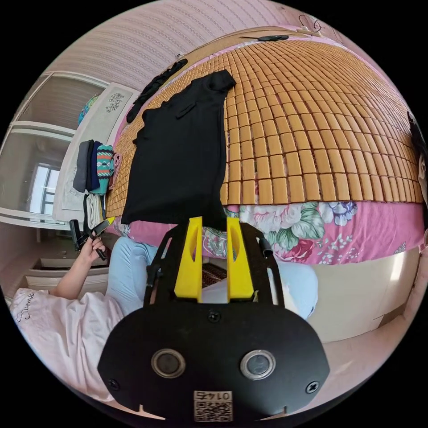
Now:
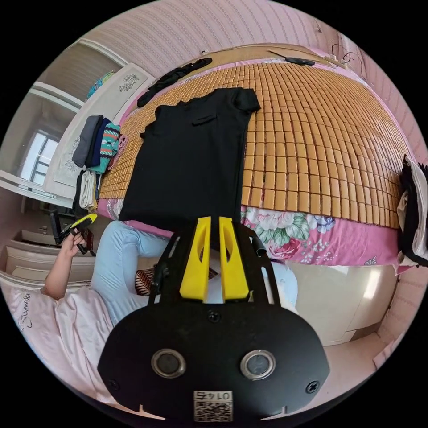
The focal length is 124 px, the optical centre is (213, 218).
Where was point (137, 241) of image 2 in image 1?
[145, 253]
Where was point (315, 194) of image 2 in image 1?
[325, 173]
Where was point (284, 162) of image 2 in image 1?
[277, 141]
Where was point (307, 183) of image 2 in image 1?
[312, 161]
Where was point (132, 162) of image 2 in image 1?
[127, 178]
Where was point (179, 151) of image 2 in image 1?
[164, 158]
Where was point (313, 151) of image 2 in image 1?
[310, 120]
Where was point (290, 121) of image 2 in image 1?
[275, 93]
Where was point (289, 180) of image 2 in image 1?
[288, 162]
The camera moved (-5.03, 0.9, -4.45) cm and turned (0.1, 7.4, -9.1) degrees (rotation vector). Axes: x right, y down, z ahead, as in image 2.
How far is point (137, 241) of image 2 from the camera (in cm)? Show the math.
Same point in image 1: (145, 253)
Lens distortion: too large to triangulate
Depth by eye ≈ 51.1 cm
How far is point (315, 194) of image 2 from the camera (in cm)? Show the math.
Same point in image 1: (325, 173)
Lens distortion: too large to triangulate
Depth by eye ≈ 19.7 cm
